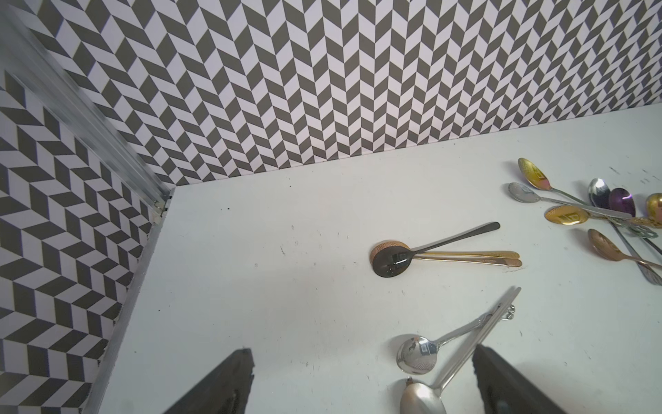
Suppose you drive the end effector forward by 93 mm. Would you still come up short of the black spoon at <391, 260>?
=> yes
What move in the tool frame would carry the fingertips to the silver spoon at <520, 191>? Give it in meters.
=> right 0.295 m; down 0.051 m; forward 0.312 m
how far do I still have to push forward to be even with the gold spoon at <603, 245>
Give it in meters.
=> approx. 0.212 m
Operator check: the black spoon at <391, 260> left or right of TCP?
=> right
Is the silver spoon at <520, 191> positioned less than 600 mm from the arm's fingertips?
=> yes
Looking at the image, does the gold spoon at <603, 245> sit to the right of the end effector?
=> yes
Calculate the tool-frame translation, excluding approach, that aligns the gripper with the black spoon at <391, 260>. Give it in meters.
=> right 0.061 m; down 0.104 m
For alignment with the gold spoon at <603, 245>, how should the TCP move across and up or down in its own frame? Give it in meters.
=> right 0.358 m; down 0.087 m
